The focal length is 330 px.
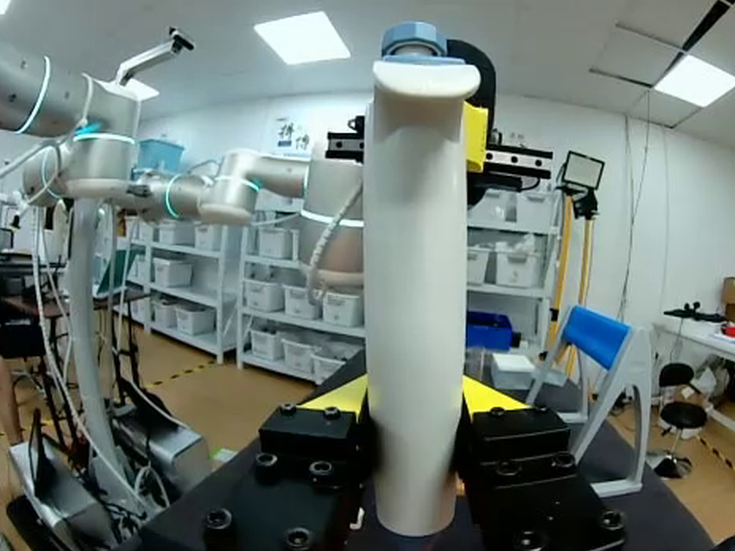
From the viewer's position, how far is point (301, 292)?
2478 millimetres

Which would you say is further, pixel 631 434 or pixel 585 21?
pixel 631 434

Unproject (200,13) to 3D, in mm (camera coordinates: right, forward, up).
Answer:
(-1307, 1623, 1818)

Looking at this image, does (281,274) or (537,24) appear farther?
(281,274)

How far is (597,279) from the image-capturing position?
2307 millimetres

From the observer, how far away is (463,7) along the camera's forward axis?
1485 mm

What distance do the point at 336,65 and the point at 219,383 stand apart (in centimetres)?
273.7

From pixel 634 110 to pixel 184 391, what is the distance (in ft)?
14.234

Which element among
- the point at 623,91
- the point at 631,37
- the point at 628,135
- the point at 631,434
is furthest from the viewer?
the point at 628,135

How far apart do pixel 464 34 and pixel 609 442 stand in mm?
2369

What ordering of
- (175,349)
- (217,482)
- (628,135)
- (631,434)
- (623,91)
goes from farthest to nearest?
(175,349)
(628,135)
(623,91)
(631,434)
(217,482)

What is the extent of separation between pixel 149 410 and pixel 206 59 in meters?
2.823

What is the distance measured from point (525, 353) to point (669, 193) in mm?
2113

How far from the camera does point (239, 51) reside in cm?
222.5

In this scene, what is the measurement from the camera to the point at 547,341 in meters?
1.896

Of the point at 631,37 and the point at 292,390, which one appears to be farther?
the point at 292,390

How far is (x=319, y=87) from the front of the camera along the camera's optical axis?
2908 millimetres

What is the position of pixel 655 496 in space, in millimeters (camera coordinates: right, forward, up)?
(413, 276, -355)

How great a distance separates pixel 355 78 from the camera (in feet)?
8.682

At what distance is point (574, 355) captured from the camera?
2.020 m

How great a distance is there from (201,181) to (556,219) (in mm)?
2110

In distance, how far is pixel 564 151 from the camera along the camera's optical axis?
7.714 ft

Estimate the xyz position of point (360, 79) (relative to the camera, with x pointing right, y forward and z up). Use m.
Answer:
(-0.118, 2.670, 1.762)
